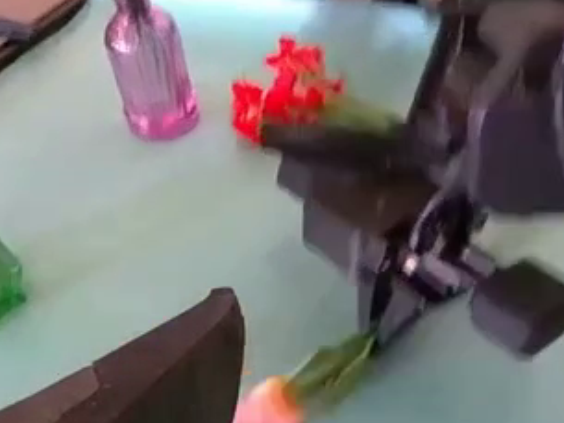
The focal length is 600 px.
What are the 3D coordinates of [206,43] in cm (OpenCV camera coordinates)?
(-7.9, -18.1, 65.8)

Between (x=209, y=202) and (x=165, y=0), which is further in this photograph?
(x=165, y=0)

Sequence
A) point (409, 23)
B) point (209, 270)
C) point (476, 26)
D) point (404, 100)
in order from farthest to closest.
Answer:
1. point (409, 23)
2. point (404, 100)
3. point (209, 270)
4. point (476, 26)

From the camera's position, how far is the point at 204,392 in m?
0.087

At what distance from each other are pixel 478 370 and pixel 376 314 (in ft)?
0.241

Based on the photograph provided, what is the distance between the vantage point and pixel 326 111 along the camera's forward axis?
51.9 centimetres

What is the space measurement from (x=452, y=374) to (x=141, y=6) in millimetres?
362

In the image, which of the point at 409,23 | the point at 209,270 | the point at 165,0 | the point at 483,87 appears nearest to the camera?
the point at 483,87

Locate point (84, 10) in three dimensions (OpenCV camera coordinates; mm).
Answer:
(-228, -236, 732)

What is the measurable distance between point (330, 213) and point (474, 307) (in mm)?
84

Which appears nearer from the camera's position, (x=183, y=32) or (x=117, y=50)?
(x=117, y=50)

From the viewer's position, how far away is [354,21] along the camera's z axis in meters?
0.649

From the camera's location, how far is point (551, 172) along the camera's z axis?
0.686 feet

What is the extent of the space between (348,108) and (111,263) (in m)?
0.233

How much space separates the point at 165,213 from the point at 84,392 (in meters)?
0.414

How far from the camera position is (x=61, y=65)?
64.5 cm

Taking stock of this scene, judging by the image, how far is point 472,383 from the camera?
0.349 metres

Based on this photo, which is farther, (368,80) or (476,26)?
(368,80)

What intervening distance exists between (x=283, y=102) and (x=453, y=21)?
0.894 feet

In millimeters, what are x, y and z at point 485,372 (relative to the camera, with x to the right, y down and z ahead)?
(124, 98, 353)

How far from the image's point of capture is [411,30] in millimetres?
638

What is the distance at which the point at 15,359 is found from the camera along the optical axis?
1.303ft

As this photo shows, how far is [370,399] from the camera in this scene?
34.9 centimetres
